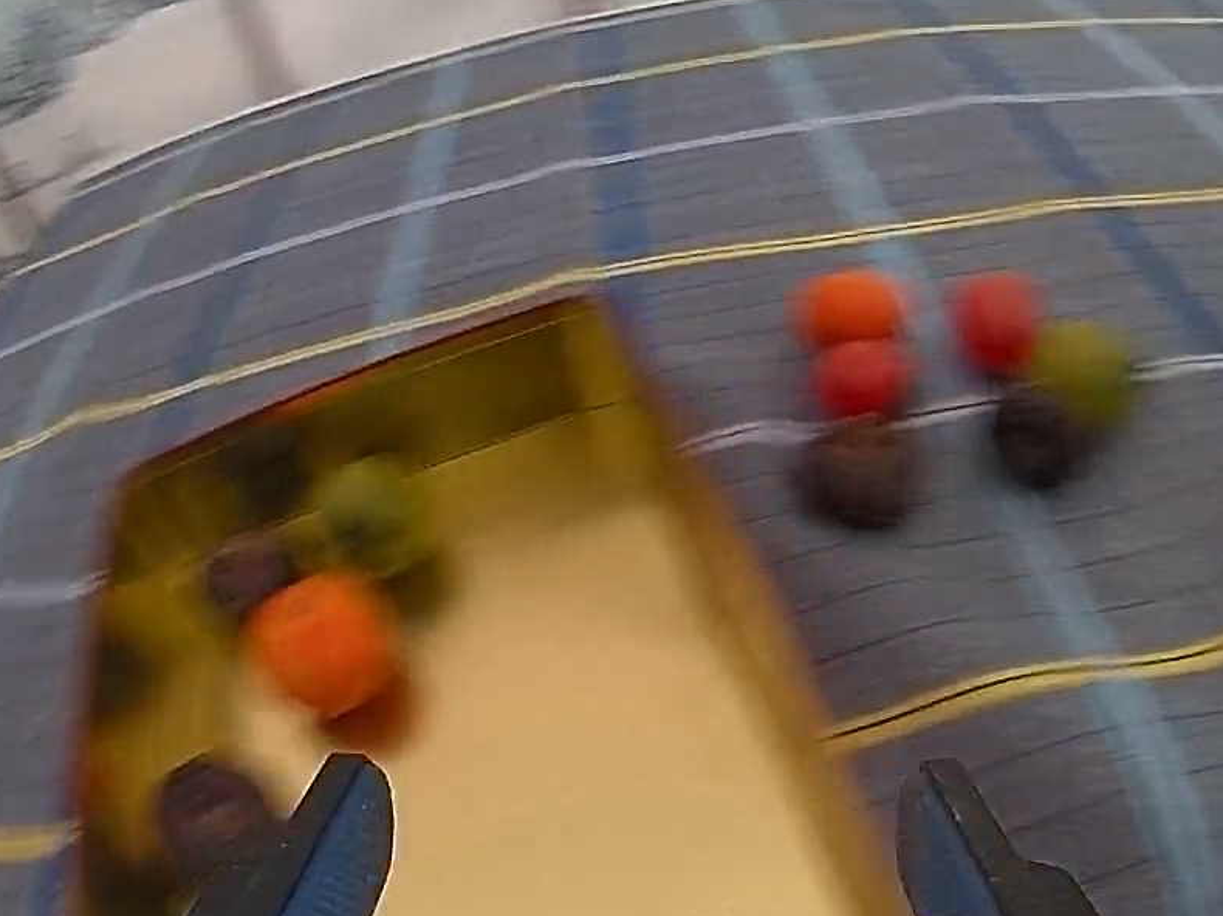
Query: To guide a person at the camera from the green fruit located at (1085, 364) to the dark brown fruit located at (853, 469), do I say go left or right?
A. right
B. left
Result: B
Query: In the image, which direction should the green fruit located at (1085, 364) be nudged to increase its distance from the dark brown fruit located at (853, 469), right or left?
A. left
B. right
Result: B
